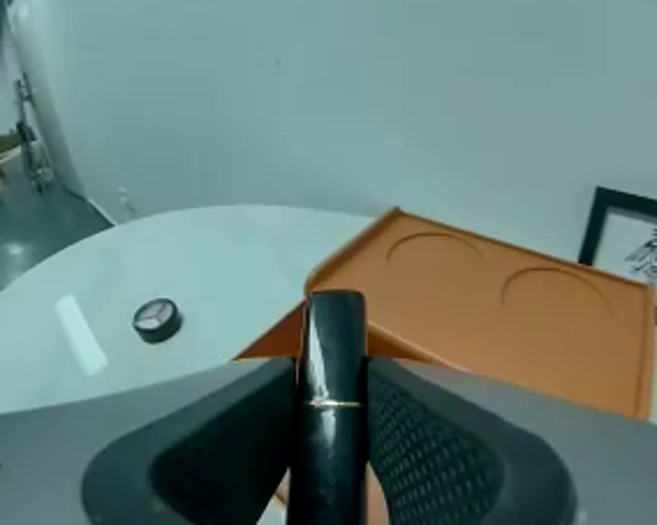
more distant: the spot at pixel (204,151) or the spot at pixel (100,206): The spot at pixel (100,206)
distant one of the spot at pixel (91,84), the spot at pixel (500,318): The spot at pixel (91,84)
the spot at pixel (91,84)–the spot at pixel (618,165) distance: 1.628 meters
